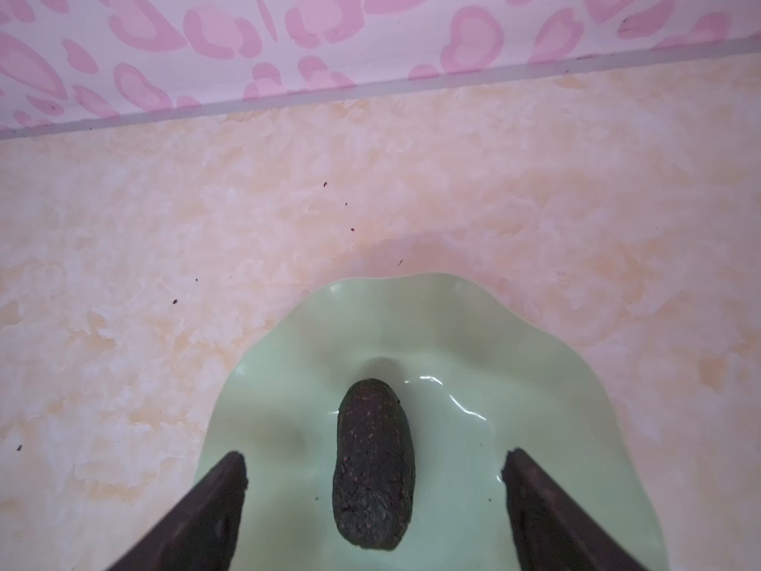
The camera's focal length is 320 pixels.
Distance from the fingertips to the pale green fruit bowl seen at (493,387): 12.9 centimetres.
